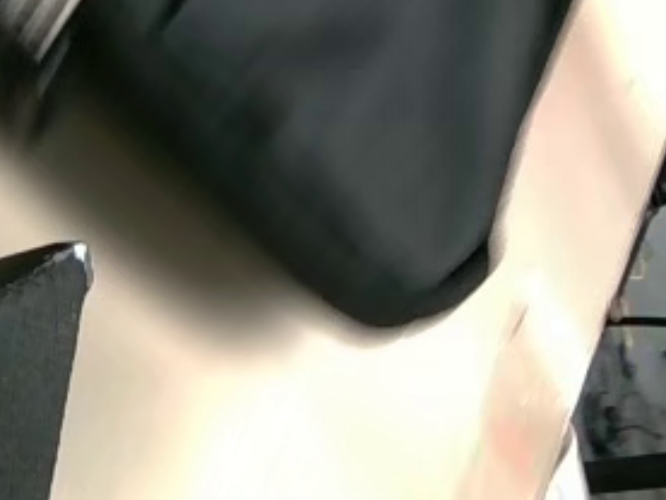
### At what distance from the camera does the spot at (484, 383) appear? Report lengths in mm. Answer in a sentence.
Looking through the camera, the spot at (484, 383) is about 232 mm away.

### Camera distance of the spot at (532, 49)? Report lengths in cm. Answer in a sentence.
Looking through the camera, the spot at (532, 49) is about 20.9 cm away.

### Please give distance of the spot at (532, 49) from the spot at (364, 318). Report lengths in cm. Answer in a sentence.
The spot at (532, 49) and the spot at (364, 318) sit about 8.6 cm from each other.

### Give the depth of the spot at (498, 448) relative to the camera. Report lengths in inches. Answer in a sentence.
The spot at (498, 448) sits 9.1 in from the camera.

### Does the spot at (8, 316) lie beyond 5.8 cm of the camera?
yep

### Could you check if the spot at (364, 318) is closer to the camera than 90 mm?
nope

